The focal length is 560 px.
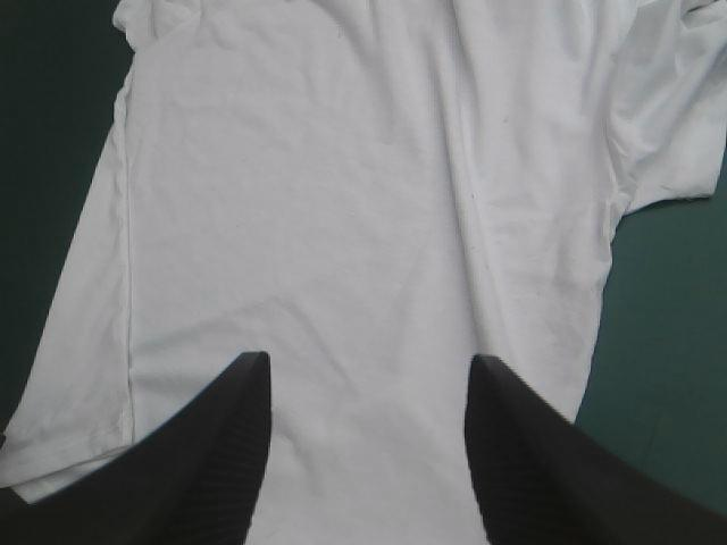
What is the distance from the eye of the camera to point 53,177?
534 millimetres

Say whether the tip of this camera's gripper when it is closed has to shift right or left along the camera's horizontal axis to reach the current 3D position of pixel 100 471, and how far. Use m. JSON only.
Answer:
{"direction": "left", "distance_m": 0.036}

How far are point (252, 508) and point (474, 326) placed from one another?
281mm

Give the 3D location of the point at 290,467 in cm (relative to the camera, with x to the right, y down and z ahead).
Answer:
(-4.9, 15.1, 38.5)

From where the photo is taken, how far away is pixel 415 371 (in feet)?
1.23

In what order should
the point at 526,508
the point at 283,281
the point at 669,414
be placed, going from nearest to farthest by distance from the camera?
the point at 526,508 < the point at 669,414 < the point at 283,281

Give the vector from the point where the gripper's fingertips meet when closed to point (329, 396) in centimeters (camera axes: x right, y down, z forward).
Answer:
(-2.4, 7.2, 26.5)

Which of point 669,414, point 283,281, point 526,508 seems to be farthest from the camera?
point 283,281

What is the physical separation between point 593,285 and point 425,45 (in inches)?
9.10

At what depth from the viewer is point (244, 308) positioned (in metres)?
0.43

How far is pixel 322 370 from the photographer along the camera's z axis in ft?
1.28

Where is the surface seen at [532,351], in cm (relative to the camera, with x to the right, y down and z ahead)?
(10.8, 6.7, 35.7)

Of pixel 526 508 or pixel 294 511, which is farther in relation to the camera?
pixel 294 511

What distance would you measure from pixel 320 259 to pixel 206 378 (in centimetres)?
12.0

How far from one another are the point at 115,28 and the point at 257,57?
0.631 feet

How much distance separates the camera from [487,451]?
0.10m

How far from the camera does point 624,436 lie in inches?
12.95

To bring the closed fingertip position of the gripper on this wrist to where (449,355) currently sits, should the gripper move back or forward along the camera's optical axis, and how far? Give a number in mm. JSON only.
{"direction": "forward", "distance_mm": 249}

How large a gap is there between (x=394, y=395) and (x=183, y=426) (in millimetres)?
302

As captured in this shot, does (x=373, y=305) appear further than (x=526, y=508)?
Yes

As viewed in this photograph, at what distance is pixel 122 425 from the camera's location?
16.55 inches

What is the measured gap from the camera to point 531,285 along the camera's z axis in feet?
1.21

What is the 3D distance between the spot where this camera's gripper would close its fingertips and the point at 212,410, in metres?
0.04

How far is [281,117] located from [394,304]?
7.82 inches

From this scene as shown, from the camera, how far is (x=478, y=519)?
0.34m

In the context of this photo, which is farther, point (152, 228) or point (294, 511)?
point (152, 228)

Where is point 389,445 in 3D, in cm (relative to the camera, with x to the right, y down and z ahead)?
(1.7, 13.1, 36.9)
